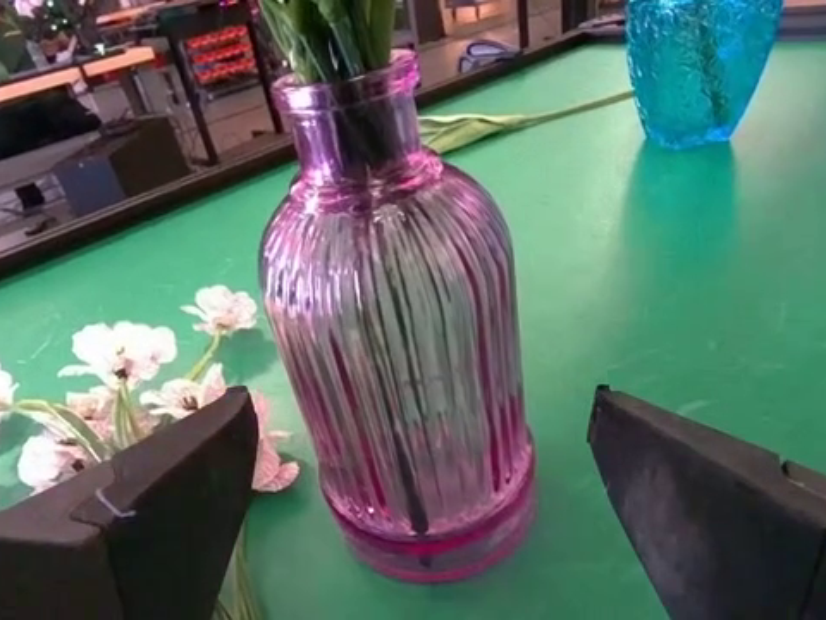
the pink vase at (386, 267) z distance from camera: 0.11 meters
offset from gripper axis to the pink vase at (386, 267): Left by 0.01 meters, up by 0.03 meters
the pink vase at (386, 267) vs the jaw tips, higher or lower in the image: Higher
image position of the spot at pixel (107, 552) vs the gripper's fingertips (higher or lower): Lower
